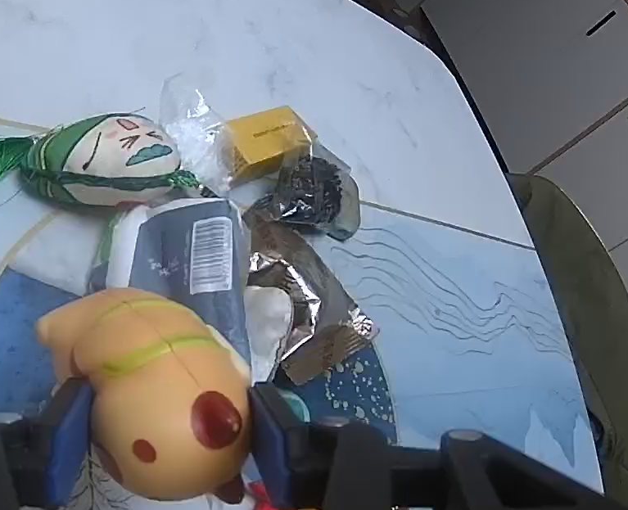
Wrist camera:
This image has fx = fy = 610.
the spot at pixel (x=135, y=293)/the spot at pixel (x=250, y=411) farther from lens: spot at pixel (x=135, y=293)
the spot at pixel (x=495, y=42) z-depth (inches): 91.6
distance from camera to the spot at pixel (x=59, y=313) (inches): 6.3
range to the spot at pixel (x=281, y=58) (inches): 18.6
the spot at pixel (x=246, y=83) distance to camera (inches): 16.6
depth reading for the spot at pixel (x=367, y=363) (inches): 14.4
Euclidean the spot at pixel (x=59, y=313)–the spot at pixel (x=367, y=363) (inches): 9.3
